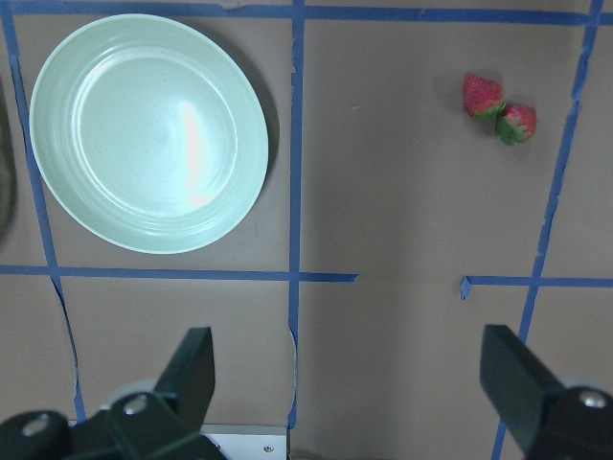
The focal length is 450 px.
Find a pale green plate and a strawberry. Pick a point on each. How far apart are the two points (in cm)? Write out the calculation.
Pale green plate: pixel (147, 126), depth ≈ 38.8 cm
Strawberry: pixel (484, 103), depth ≈ 35.9 cm
Offset across the image ≈ 28.0 cm
Depth offset = 38.8 - 35.9 = 2.9 cm
Straight-line distance = sqrt(offset across the image^2 + depth offset^2) = sqrt(28.0^2 + 2.9^2) = 28.1 cm
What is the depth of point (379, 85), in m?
0.380
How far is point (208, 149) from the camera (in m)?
0.394
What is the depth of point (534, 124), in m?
0.365
